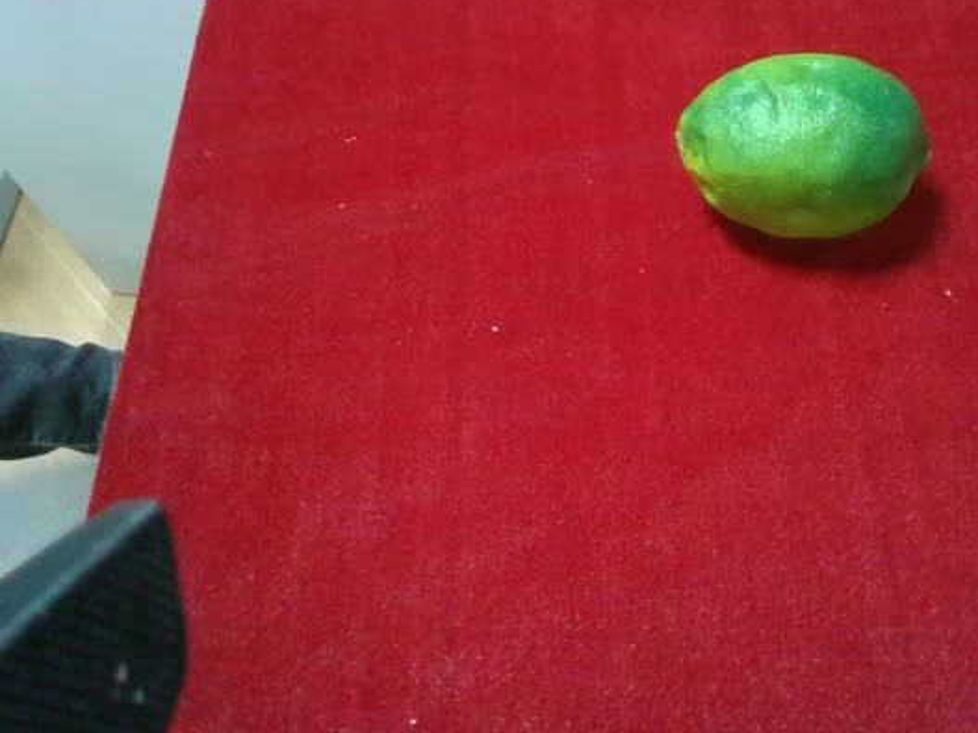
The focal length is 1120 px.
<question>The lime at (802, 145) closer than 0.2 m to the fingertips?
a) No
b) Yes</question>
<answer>a)</answer>
